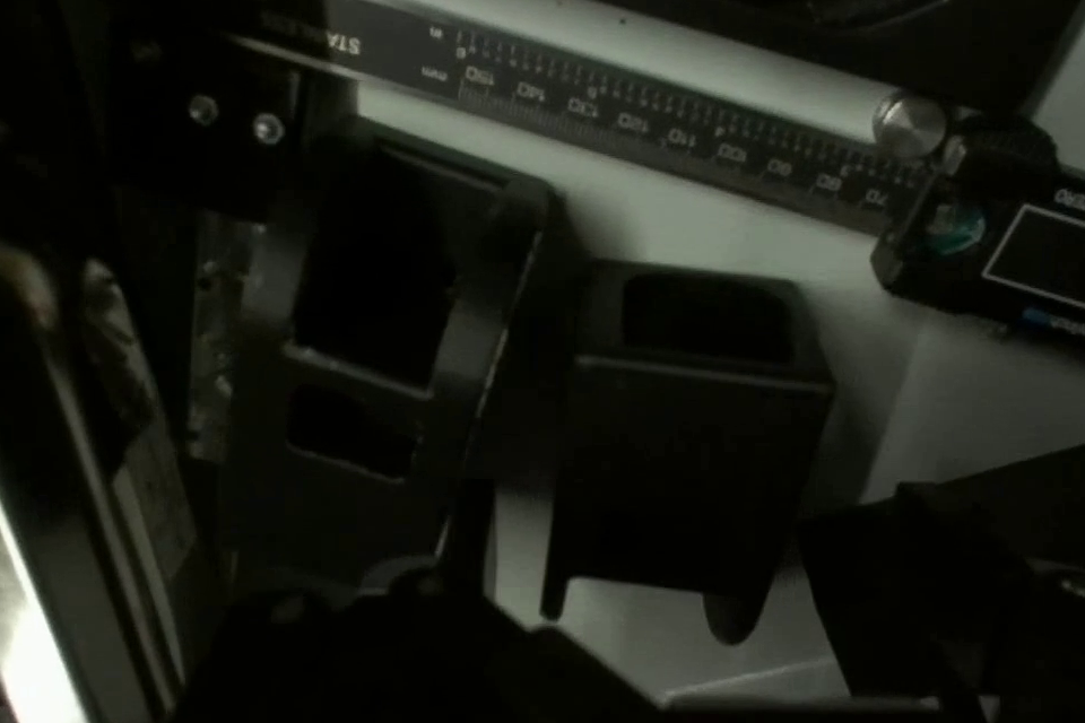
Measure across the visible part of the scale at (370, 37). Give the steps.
Physical size: about 1.5 cm
Opposite edges: (550, 136), (575, 54)
Size in the image = sqrt((575 - 550)^2 + (136 - 54)^2) = 86 px
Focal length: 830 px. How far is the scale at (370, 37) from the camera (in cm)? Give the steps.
Distance = focal length * physical size / size in the image = 830 * 1.5 / 86 = 14.5 cm
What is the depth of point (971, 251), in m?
0.158
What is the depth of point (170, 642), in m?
0.195
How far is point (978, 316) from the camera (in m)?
0.165
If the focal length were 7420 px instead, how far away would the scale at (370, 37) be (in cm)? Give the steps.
Distance = focal length * physical size / size in the image = 7420 * 1.5 / 86 = 129.4 cm
